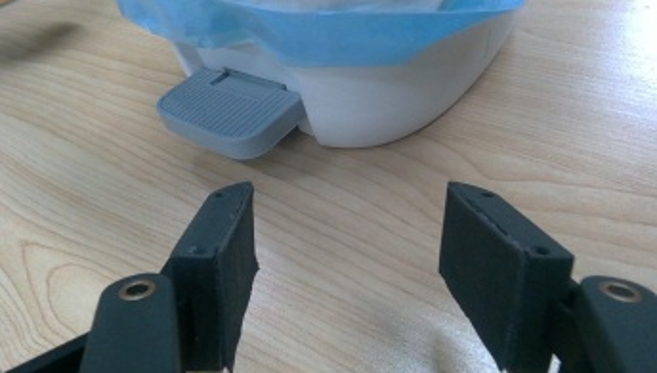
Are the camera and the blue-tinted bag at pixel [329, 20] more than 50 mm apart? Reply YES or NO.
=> YES
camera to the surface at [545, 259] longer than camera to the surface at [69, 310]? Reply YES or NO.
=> NO
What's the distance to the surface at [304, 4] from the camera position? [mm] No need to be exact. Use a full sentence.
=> The surface at [304, 4] appears at a camera distance of 125 mm.
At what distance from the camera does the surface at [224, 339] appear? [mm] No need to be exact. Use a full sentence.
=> The surface at [224, 339] appears at a camera distance of 74 mm.
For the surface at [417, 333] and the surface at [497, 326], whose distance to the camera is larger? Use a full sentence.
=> Of the pair the surface at [417, 333] and the surface at [497, 326], the one farther out is the surface at [417, 333].
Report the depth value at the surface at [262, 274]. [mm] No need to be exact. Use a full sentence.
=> Along the camera's viewing axis, the surface at [262, 274] is 155 mm out.
